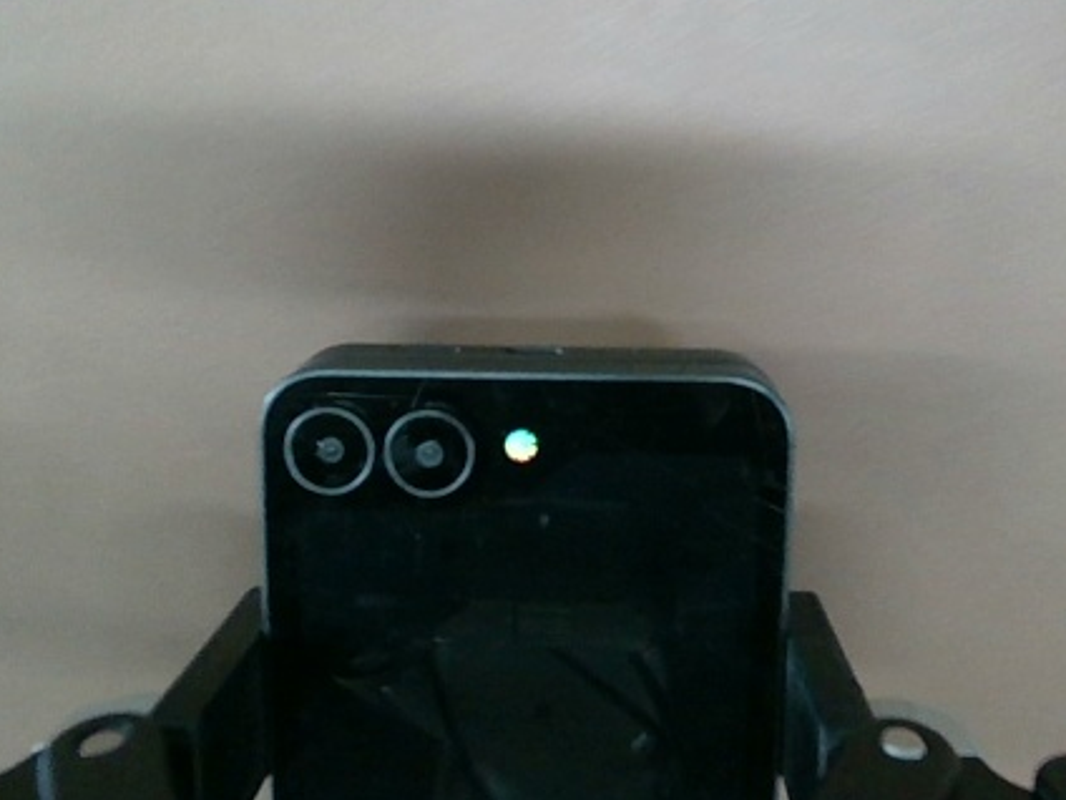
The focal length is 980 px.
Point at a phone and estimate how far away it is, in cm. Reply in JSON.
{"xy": [526, 592], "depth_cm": 13.2}
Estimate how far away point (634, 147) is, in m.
0.180
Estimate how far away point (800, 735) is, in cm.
12.7
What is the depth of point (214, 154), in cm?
18.1
